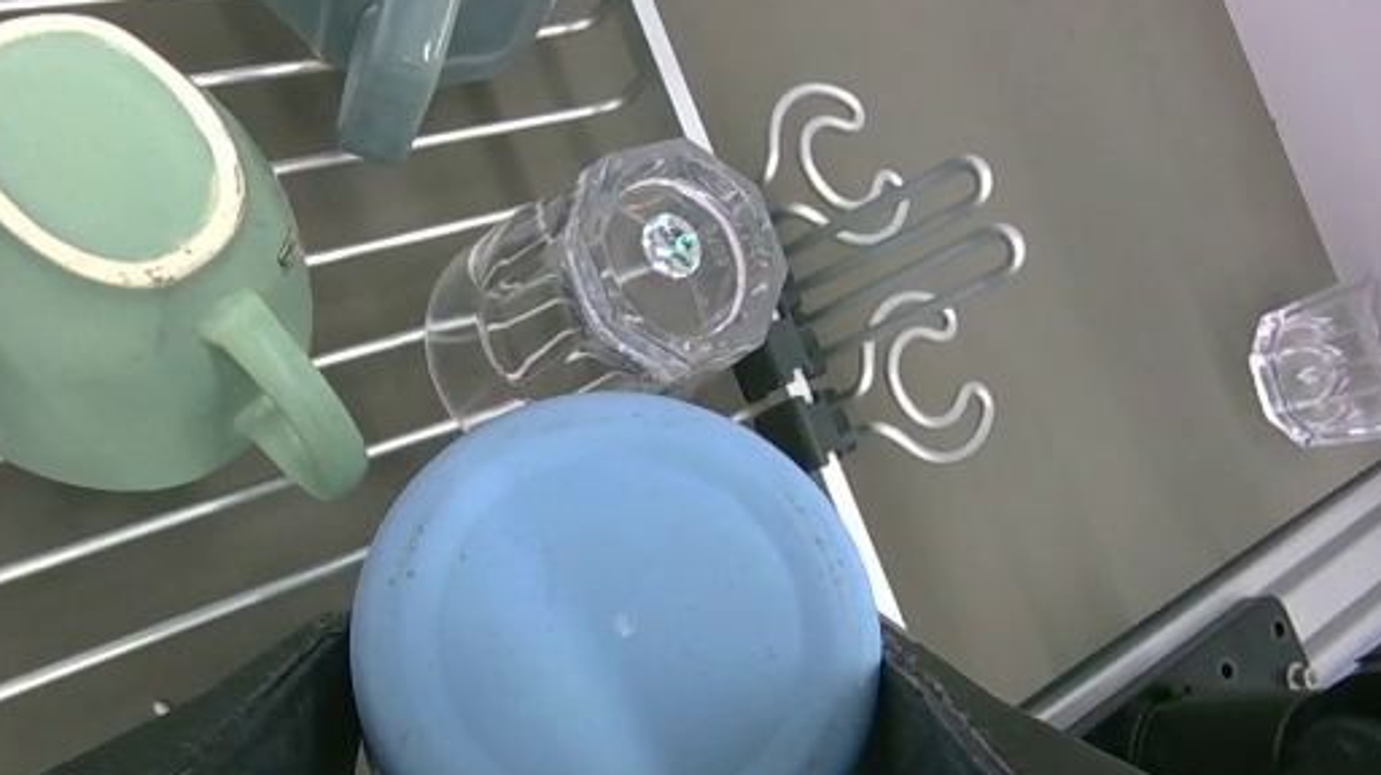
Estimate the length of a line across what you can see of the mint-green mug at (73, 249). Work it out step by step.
True size ≈ 8.8 cm
Edges: (2, 22), (148, 487)
Size in pixels = √((148 − 2)² + (487 − 22)²) = 487 px
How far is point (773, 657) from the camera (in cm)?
12.2
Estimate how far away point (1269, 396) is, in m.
0.465
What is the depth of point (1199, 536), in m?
0.434
